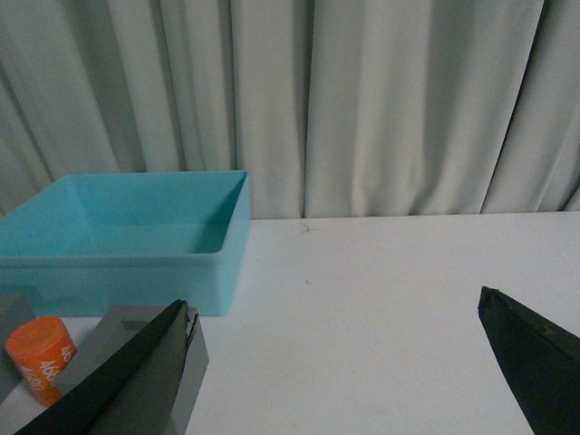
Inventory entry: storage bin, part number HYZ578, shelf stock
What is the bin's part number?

The part number is HYZ578.

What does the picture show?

A white table with an open teal bin, grey blocks and an orange cylinder sits in front of pale curtains, with dark gripper fingers at the edges.

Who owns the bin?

The photo doesn't show who owns it.

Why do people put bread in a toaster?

They do it to make the bread warm, brown and crisp.

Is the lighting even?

Yes, the tabletop is lit brightly and fairly evenly.

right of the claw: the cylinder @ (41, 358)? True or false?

false

